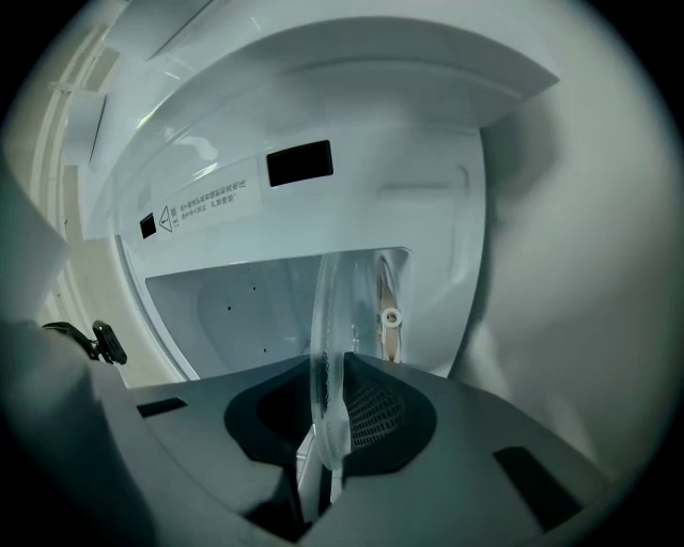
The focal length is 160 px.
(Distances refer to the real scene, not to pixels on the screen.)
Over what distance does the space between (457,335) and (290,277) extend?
1.045 ft

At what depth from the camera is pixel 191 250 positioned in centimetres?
6.1

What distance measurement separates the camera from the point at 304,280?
338 millimetres

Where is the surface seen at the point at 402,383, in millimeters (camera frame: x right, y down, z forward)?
(28, 51, 63)

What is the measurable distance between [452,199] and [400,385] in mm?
79

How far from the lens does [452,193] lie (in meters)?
0.043

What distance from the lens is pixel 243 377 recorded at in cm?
6.2

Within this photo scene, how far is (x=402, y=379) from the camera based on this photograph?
6.6 cm

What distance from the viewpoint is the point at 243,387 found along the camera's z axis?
0.179 feet

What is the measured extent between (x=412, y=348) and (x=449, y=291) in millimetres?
32

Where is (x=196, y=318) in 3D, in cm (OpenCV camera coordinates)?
(-14.4, 4.6, 12.6)

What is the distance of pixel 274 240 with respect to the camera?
0.056 m

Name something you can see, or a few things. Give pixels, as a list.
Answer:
- plate (331, 311)
- small white fitting (390, 317)

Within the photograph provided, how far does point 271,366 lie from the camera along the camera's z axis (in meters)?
0.078

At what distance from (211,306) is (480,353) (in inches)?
9.76
